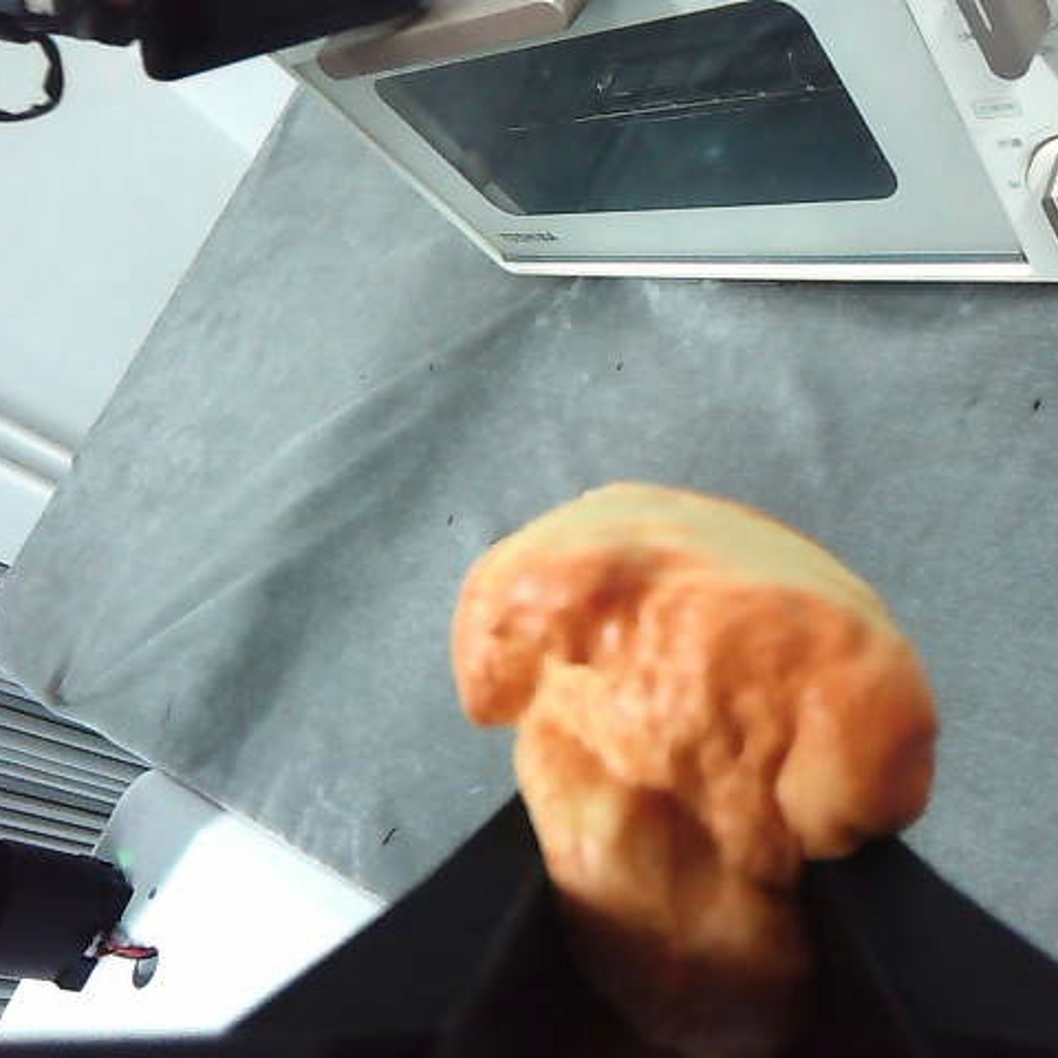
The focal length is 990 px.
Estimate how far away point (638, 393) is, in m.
0.483
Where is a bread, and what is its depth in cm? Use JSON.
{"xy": [715, 695], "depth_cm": 8.3}
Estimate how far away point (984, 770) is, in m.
0.314
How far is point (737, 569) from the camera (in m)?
0.092
